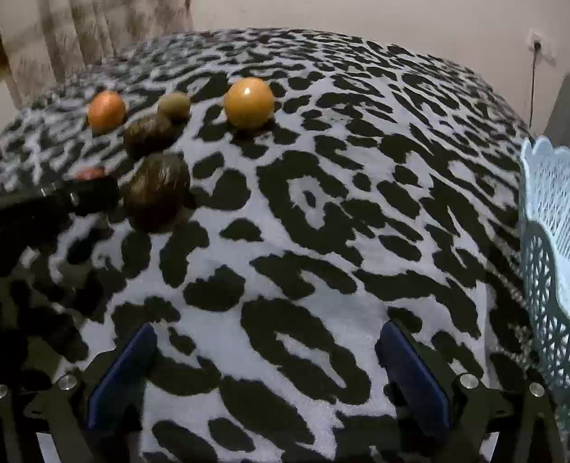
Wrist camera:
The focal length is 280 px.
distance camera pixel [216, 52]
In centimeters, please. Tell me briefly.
Around 32.4 cm.

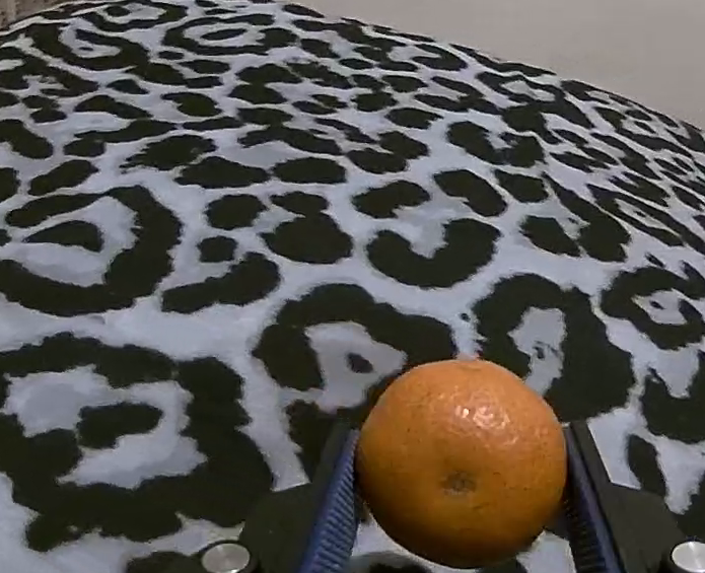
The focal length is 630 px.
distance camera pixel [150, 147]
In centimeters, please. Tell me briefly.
Around 26.9 cm.

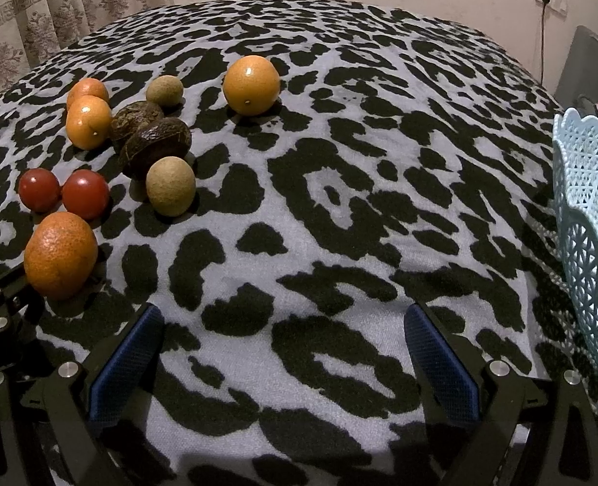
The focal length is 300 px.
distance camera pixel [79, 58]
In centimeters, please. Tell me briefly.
Around 26.4 cm.

